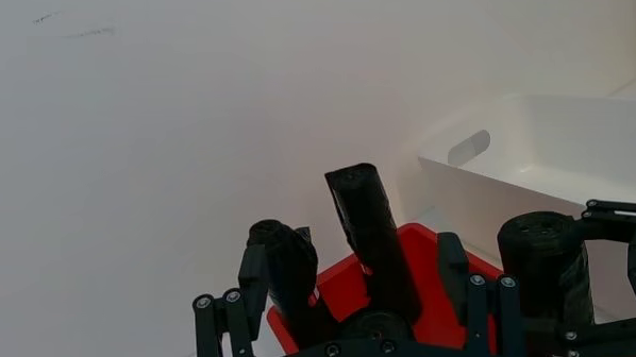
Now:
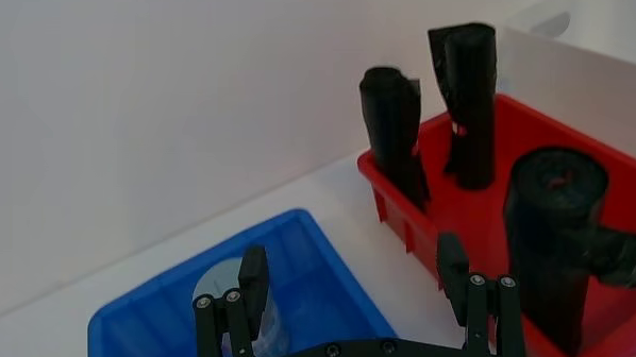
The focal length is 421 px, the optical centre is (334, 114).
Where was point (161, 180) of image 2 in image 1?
[76, 355]
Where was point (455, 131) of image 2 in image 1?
[364, 271]
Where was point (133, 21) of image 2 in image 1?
[42, 200]
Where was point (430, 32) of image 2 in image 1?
[326, 175]
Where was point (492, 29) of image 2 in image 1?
[375, 168]
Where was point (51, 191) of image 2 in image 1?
out of view
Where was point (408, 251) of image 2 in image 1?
out of view
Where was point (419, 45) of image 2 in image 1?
hidden
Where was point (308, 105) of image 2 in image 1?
[232, 256]
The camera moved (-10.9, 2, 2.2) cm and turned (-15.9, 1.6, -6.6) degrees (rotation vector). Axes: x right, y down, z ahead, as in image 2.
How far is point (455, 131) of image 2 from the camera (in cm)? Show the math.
Same point in image 1: (364, 271)
Lens distortion: small
Without the rotation = (364, 271) rotated by (15.9, -1.6, 6.6) degrees = (340, 149)
Disparity in x = 340 - 455 = -115 px
Pixels from centre = 340 - 334 = 6 px
Depth = (focal length × move right - pixels from centre × move ahead) / disparity = (421 × (-10.9) - 6 × 2.2) / (-115) = (-4588.9 - 13.2) / (-115) = -4602.1 / (-115) = 40.0 cm
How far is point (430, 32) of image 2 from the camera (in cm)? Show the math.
Same point in image 1: (326, 175)
Lens distortion: small
Without the rotation = (326, 175) rotated by (15.9, -1.6, 6.6) degrees = (314, 56)
Disparity in x = 314 - 430 = -116 px
Pixels from centre = 314 - 334 = -20 px
Depth = (focal length × move right - pixels from centre × move ahead) / disparity = (421 × (-10.9) - (-20) × 2.2) / (-116) = (-4588.9 - (-44)) / (-116) = -4544.9 / (-116) = 39.2 cm
